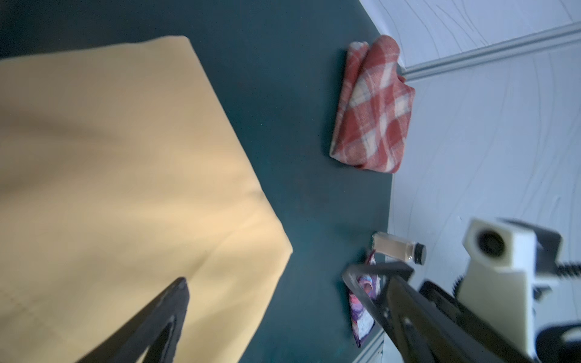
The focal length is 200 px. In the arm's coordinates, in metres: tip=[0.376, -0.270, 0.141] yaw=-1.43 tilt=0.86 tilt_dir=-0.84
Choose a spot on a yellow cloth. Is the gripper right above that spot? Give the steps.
Yellow cloth: pixel (134, 203)
Spot straight below the gripper: (184, 231)
Error right in the image ≈ -0.039 m
Error up in the image ≈ 0.031 m
Image right, in the arm's axes = (cos(yaw), sin(yaw)) = (cos(-1.43), sin(-1.43)) = (0.140, -0.990)
Image up, in the arm's axes = (-sin(yaw), cos(yaw)) = (0.990, 0.140)
Move = error right × image right + error up × image up = -0.039 × (0.140, -0.990) + 0.031 × (0.990, 0.140) = (0.025, 0.043) m
Target = tip + move = (0.376, -0.270) + (0.025, 0.043) = (0.401, -0.227) m
Length of the move = √(0.025² + 0.043²) = 0.050 m
Lined up (within 0.02 m)? 0.050 ≥ 0.02, so no
